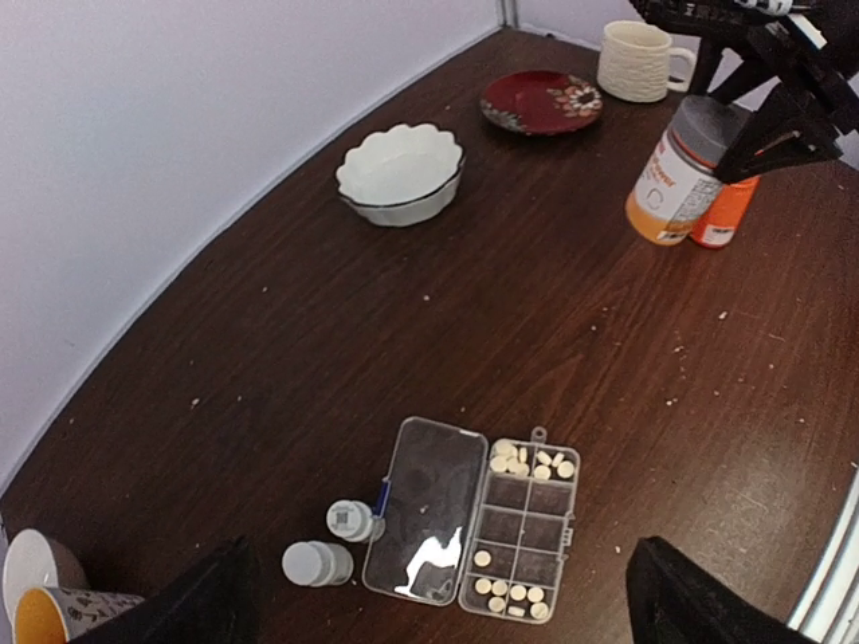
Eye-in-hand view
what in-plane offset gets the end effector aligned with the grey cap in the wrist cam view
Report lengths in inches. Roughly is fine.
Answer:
6 in right, 4 in up
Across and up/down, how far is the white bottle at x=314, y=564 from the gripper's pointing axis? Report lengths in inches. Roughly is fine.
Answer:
3 in left, 6 in down
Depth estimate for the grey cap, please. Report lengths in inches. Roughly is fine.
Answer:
9 in
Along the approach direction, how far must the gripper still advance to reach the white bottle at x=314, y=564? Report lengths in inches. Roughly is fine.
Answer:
4 in
